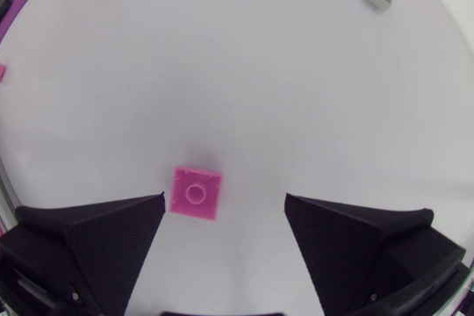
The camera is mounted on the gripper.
**Any idea how wide the pink duplo brick at (197, 183) is? Report lengths in m. Tell me briefly.**
About 0.030 metres across.

